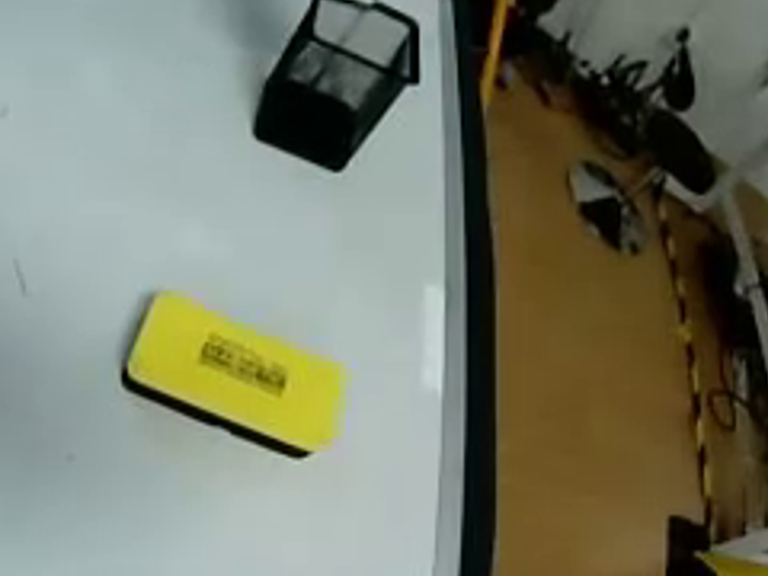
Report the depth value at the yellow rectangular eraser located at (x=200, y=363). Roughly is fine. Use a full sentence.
From the viewpoint of this photo, the yellow rectangular eraser located at (x=200, y=363) is 33 cm away.

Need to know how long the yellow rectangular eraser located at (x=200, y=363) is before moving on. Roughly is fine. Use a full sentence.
From one end to the other, the yellow rectangular eraser located at (x=200, y=363) is roughly 11 cm.

